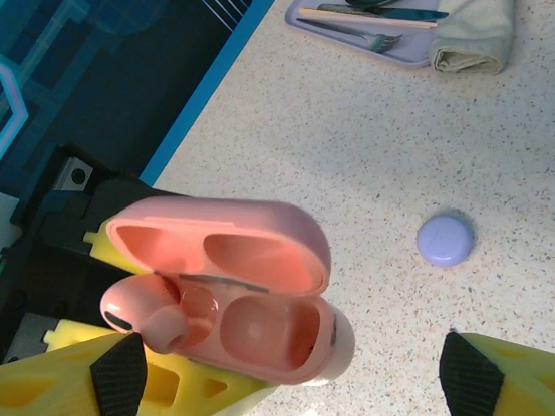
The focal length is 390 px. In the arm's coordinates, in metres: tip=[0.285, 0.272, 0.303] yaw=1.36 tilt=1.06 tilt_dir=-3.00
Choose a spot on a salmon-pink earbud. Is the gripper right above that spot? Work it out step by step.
Salmon-pink earbud: pixel (140, 303)
Spot straight below the gripper: (291, 352)
Offset right in the image: about -0.028 m
Offset up in the image: about 0.011 m
Image right, in the arm's axes = (cos(yaw), sin(yaw)) = (cos(1.36), sin(1.36)) = (0.209, 0.978)
Image up, in the arm's axes = (-sin(yaw), cos(yaw)) = (-0.978, 0.209)
Move = offset right * image right + offset up * image up = -0.028 * (0.209, 0.978) + 0.011 * (-0.978, 0.209) = (-0.017, -0.025) m
New position = tip + move = (0.285, 0.272) + (-0.017, -0.025) = (0.268, 0.247) m
Distance to move = sqrt((-0.017)^2 + (-0.025)^2) = 0.030 m
Lined up (within 0.02 m)? 0.030 >= 0.02, so no
